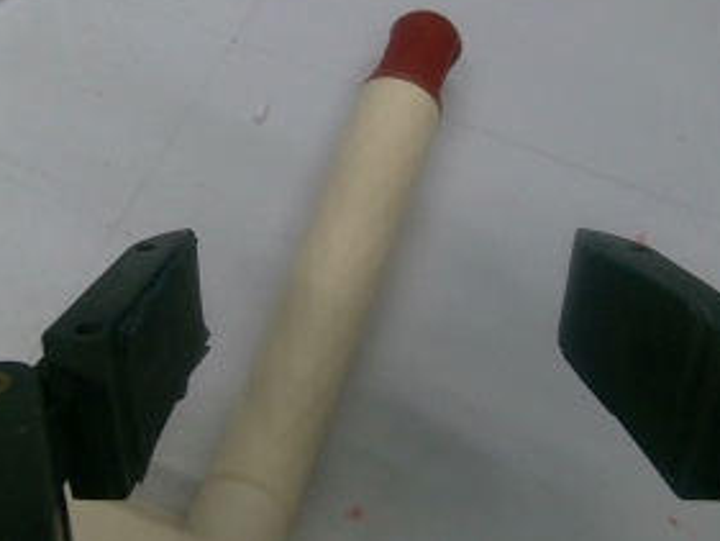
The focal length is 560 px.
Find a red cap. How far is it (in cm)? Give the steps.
Location: (418, 44)
Opposite edges: (390, 41), (449, 66)
Size in the image = √((449 - 390)² + (66 - 41)²) = 64 px
True size ≈ 1.8 cm
Depth = focal length × true size / size in the image = 560 × 1.8 / 64 = 15.8 cm
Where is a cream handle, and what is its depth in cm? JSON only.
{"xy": [334, 314], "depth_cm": 13.2}
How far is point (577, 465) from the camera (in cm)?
13.2
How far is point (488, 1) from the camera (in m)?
0.191
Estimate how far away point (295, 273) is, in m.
0.138
